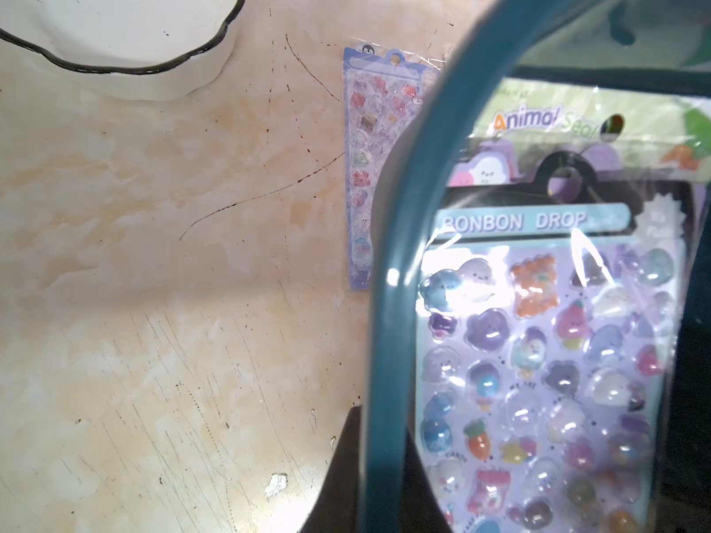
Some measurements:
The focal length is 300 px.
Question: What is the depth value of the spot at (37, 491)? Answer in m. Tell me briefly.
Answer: The depth of the spot at (37, 491) is 0.164 meters.

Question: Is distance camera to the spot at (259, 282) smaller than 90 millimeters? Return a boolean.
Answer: False

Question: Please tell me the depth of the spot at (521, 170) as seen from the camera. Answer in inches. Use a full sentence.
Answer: The spot at (521, 170) appears at a camera distance of 3.4 inches.

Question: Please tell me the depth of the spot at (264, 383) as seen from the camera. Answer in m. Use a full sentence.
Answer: The estimated depth of the spot at (264, 383) from the camera is 0.197 meters.

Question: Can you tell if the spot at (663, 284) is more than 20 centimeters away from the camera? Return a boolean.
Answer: False

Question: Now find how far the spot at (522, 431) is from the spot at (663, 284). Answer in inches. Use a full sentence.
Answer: The distance from the spot at (663, 284) to the spot at (522, 431) is 2.7 inches.

